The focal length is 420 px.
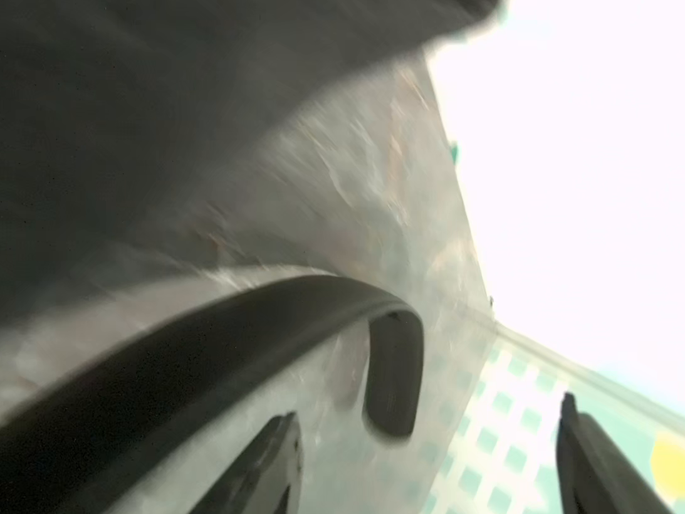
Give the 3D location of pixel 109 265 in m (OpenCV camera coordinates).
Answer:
(-0.056, 0.001, 0.118)

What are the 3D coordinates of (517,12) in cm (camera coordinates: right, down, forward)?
(8.3, -10.9, 17.9)

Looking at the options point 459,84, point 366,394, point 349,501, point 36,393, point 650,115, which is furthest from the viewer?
point 349,501

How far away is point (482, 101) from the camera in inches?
9.65

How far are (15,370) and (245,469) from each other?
2.49 inches

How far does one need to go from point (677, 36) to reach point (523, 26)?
0.067 m

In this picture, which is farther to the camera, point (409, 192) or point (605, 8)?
point (409, 192)

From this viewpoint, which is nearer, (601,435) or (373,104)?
(601,435)

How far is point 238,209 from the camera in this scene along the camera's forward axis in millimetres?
141

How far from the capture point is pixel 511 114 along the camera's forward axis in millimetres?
242

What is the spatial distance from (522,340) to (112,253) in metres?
0.689

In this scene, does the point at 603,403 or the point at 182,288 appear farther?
the point at 603,403

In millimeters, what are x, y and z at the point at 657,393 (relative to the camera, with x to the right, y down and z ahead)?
(451, 185, 554)

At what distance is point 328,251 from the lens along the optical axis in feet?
0.626

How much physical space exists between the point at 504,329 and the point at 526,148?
0.500 m

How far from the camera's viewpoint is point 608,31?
161 millimetres

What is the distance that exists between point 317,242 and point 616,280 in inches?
12.44

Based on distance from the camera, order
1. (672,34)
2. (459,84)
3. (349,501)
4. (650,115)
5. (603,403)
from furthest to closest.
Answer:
(603,403) > (349,501) > (459,84) > (650,115) > (672,34)

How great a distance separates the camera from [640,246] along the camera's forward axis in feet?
0.942

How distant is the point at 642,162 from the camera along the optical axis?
0.703ft

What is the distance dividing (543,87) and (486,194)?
0.471 feet

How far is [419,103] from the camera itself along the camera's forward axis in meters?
0.206

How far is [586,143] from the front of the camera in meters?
0.227
